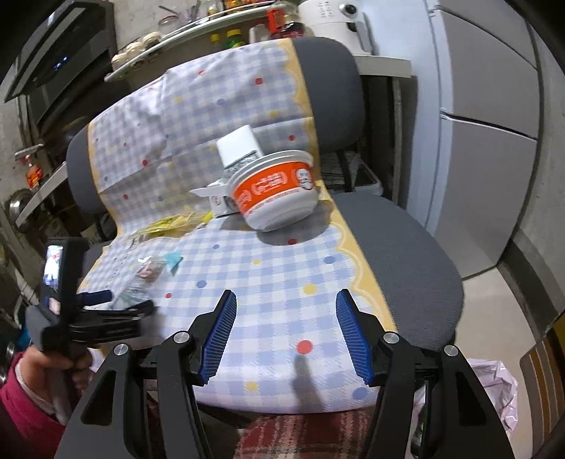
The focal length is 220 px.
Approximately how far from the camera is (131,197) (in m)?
0.452

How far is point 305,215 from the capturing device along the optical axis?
1.074 feet

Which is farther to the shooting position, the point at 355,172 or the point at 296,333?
the point at 355,172

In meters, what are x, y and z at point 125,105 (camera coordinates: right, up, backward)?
(-0.395, 0.335, -0.349)

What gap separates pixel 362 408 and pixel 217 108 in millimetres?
502

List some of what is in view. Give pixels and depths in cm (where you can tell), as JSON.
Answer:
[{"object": "white carton", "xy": [240, 148], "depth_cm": 34.2}, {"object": "wrapper", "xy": [141, 278], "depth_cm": 29.6}, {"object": "small teal scrap", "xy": [173, 260], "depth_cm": 32.4}, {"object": "white plastic bag", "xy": [494, 388]}]

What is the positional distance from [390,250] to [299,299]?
13.5 cm

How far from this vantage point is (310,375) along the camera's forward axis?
0.166 meters

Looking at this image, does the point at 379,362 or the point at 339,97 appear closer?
the point at 379,362

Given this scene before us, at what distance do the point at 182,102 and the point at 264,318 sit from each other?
424 mm

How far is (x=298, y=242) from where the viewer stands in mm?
320

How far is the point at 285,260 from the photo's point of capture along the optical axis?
11.47 inches

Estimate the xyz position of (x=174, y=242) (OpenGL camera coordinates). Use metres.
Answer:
(-0.211, -0.003, -0.378)

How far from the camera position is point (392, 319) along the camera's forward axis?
7.37 inches

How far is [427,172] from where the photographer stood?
0.475 metres

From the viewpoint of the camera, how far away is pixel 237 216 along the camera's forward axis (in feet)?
1.362

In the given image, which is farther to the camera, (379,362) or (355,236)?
(355,236)

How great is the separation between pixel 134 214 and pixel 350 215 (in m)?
0.532
